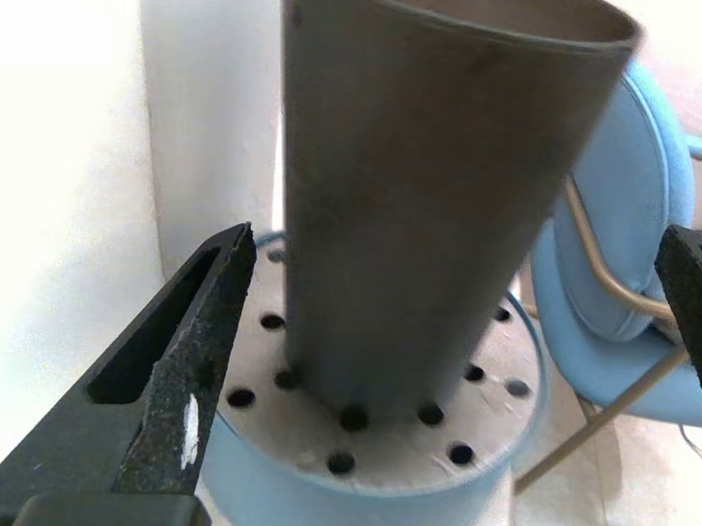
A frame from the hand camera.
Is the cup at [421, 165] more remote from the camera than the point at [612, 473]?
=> No.
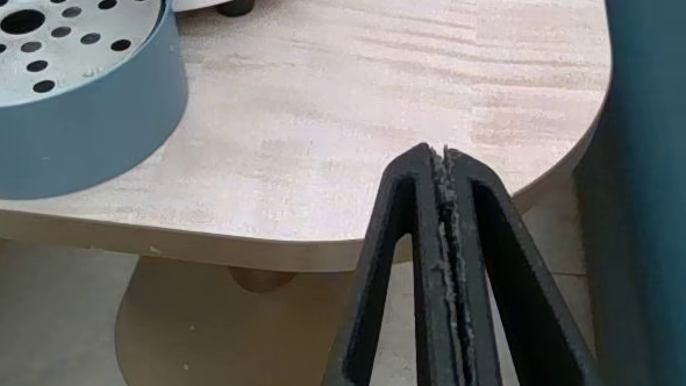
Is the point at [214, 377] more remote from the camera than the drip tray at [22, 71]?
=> Yes.
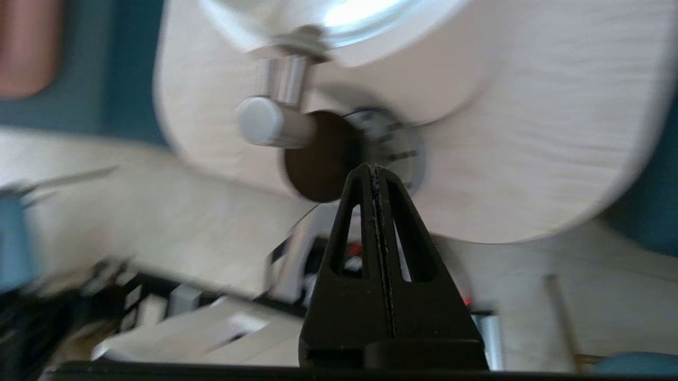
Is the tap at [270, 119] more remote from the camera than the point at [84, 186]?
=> No.
